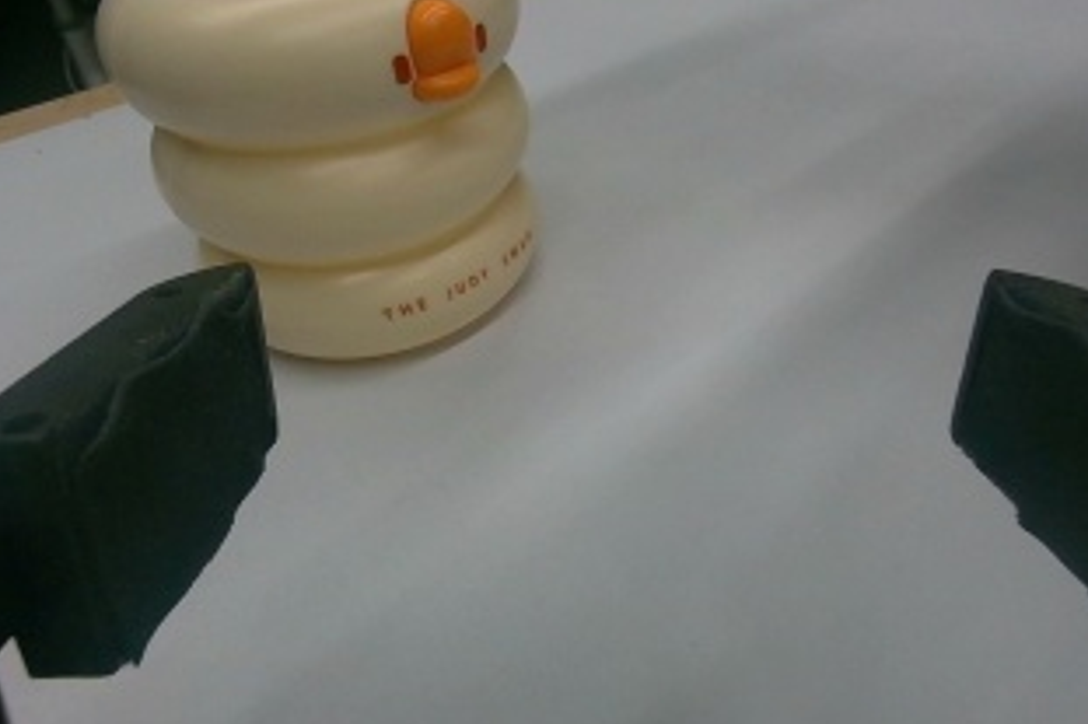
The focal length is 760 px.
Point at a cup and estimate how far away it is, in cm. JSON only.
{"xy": [327, 141], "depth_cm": 17.2}
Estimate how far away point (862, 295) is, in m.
0.231
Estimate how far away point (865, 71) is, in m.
0.372
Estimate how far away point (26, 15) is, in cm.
138.5
